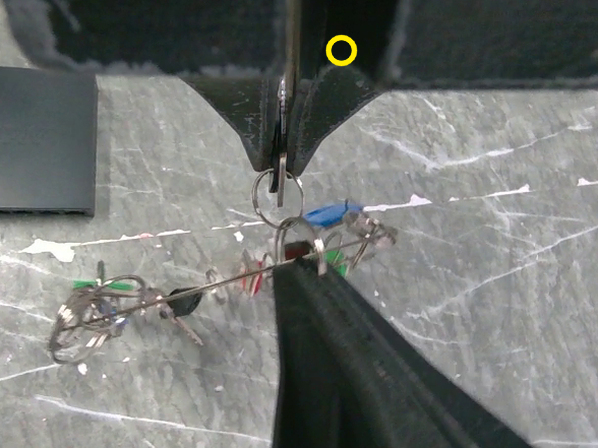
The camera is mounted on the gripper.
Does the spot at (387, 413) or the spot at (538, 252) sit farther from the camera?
The spot at (538, 252).

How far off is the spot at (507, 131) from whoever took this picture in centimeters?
44.7 cm.

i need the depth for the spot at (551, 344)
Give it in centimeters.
41.7 cm.

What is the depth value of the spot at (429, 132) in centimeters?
41.5 cm.

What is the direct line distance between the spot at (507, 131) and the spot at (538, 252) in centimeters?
11.9 cm.

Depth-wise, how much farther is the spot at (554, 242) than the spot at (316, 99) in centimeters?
35.5 cm.

